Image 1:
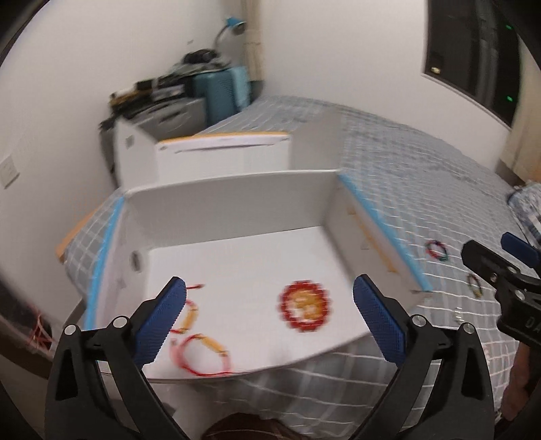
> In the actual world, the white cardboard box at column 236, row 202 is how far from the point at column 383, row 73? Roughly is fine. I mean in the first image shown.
About 118 cm
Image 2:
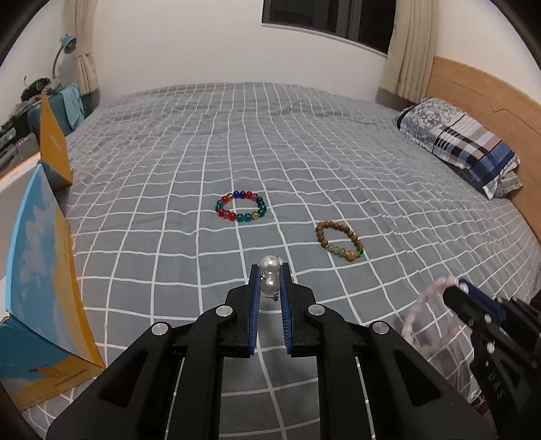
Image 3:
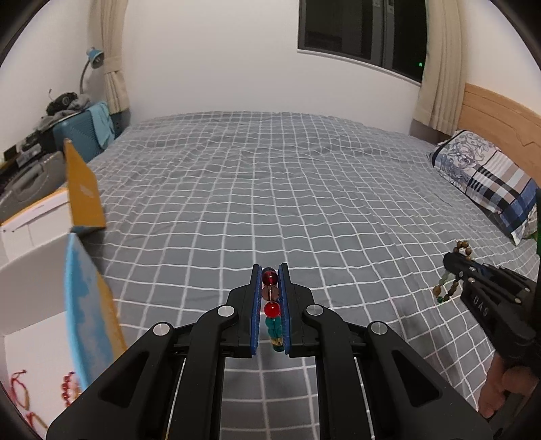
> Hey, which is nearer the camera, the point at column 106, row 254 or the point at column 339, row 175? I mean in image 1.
The point at column 106, row 254
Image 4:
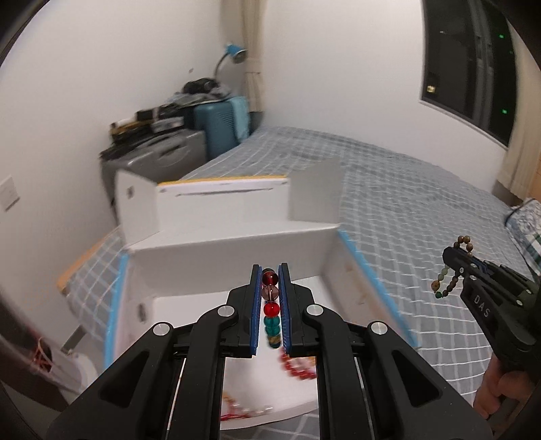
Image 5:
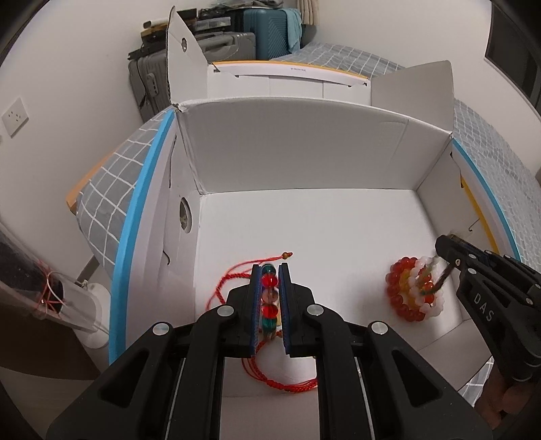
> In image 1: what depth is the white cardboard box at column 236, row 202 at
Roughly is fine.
About 31 cm
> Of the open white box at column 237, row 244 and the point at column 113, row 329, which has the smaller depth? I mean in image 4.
The point at column 113, row 329
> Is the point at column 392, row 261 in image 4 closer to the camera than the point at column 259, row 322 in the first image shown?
No
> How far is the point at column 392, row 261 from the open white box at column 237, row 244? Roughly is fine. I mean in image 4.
About 37 cm
